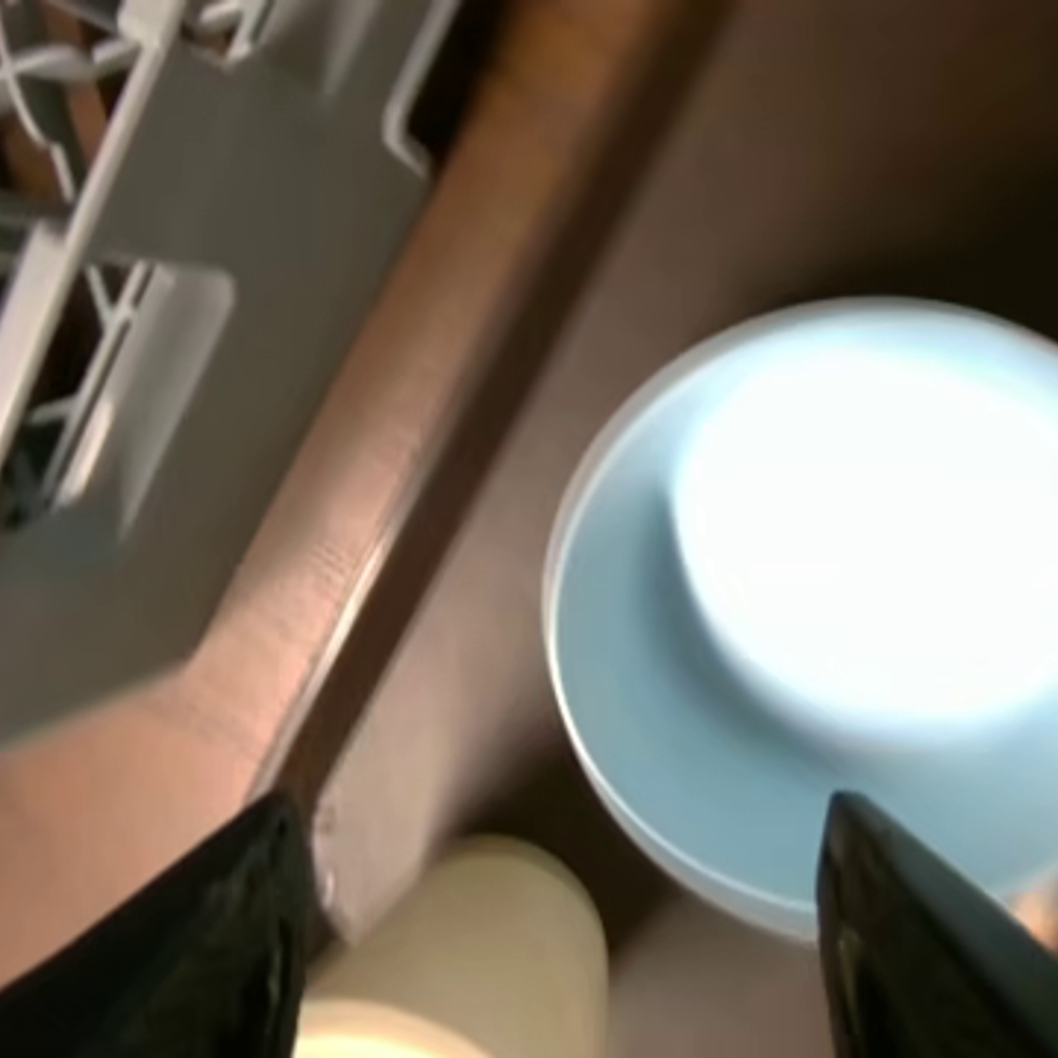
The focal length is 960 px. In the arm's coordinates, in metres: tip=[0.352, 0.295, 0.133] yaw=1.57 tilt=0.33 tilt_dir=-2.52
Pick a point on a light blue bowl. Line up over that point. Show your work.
Light blue bowl: pixel (1047, 806)
Spot straight below the gripper: (663, 586)
Error right in the picture ≈ 0.079 m
Error up in the picture ≈ -0.035 m
Picture right, in the arm's axes = (cos(yaw), sin(yaw)) = (cos(1.57), sin(1.57)) = (0.001, 1.000)
Picture up, in the arm's axes = (-sin(yaw), cos(yaw)) = (-1.000, 0.001)
Move = error right × picture right + error up × picture up = 0.079 × (0.001, 1.000) + (-0.035) × (-1.000, 0.001) = (0.035, 0.079) m
Goal = tip + move = (0.352, 0.295) + (0.035, 0.079) = (0.387, 0.374) m
Length of the move = √(0.035² + 0.079²) = 0.086 m
Lined up before the move (within 0.02 m)? 0.086 ≥ 0.02, so no
